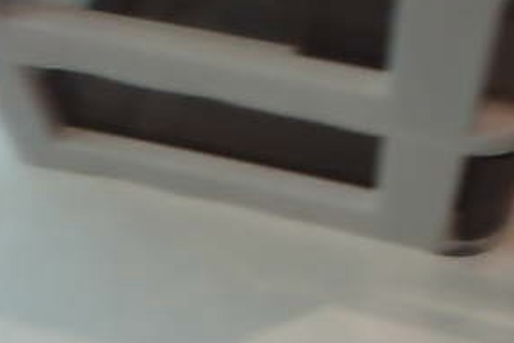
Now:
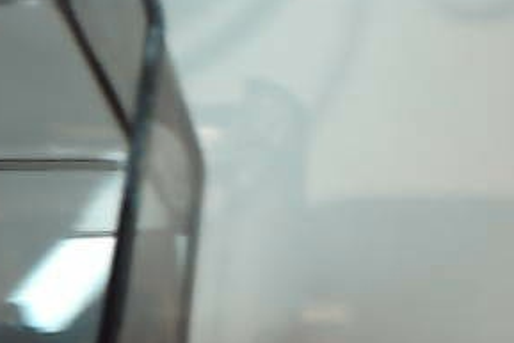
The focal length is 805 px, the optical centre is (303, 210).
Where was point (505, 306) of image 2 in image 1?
out of view
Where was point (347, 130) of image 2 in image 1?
out of view
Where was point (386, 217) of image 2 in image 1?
out of view
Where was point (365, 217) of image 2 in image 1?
out of view
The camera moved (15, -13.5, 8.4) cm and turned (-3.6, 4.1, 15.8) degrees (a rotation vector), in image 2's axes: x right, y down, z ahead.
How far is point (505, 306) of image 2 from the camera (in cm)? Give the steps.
Same point in image 1: out of view, so can't triangulate
Estimated depth ≈ 18.2 cm
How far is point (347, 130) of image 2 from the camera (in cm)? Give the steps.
Same point in image 1: out of view, so can't triangulate
Estimated depth ≈ 20.9 cm
